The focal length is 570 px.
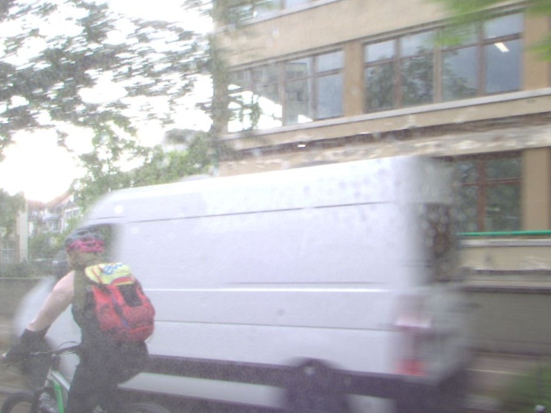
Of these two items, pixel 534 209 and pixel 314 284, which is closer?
pixel 314 284

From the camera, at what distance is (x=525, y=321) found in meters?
8.45

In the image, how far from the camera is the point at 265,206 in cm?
525

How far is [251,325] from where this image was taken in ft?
16.8

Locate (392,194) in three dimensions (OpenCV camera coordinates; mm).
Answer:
(948, -88, 4660)

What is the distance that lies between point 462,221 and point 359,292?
75.3 inches

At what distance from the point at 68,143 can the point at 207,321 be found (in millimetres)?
4995

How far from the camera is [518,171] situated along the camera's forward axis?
2004cm

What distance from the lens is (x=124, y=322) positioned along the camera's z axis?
294 cm

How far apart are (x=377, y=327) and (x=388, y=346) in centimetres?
16

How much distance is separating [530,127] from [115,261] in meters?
16.7

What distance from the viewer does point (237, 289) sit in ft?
17.2

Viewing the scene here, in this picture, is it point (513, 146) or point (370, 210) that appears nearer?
point (370, 210)

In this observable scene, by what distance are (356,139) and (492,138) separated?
447cm

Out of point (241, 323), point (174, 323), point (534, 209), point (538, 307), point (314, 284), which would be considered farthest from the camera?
point (534, 209)

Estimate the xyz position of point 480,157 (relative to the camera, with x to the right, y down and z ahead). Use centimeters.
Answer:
(639, -145, 1800)

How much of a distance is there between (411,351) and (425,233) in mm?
904

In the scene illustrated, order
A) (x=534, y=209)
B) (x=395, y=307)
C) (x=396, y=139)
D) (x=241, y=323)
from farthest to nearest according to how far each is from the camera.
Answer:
(x=396, y=139), (x=534, y=209), (x=241, y=323), (x=395, y=307)

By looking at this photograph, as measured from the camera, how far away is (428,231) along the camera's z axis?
14.8 ft

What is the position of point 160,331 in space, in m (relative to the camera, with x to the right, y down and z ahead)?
(-0.60, 0.63, 2.89)

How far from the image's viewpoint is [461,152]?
18.1 m

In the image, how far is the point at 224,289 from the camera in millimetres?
5310
